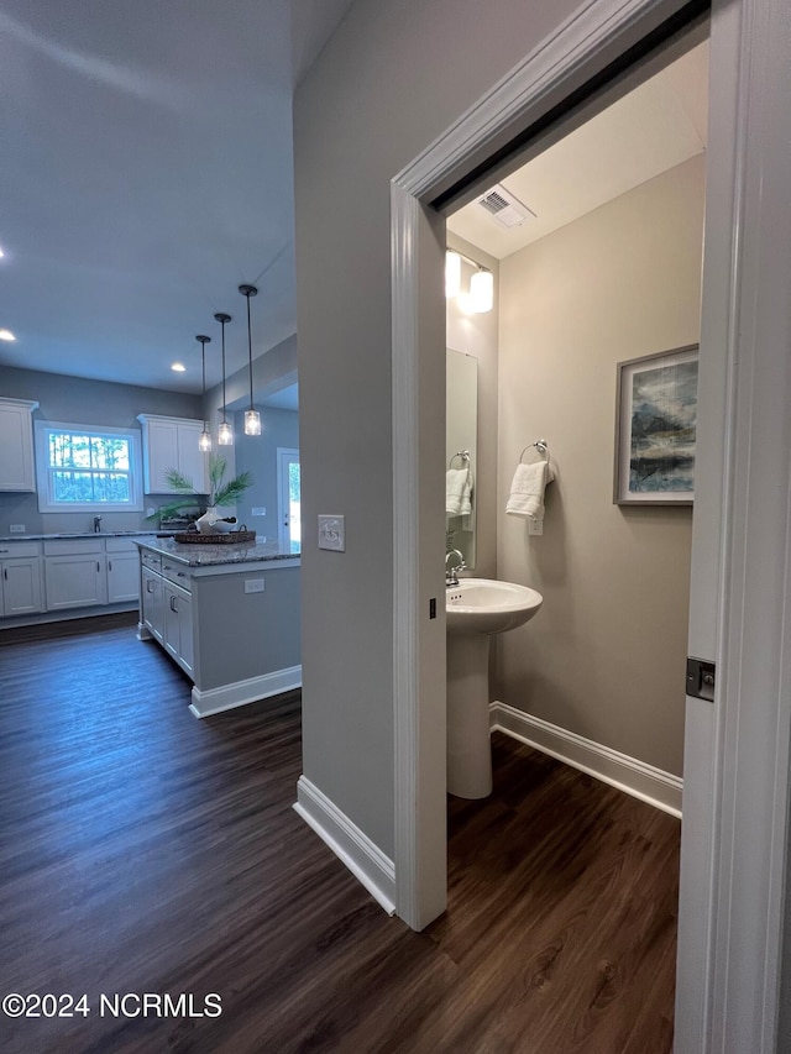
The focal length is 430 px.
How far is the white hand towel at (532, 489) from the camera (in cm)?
207.6
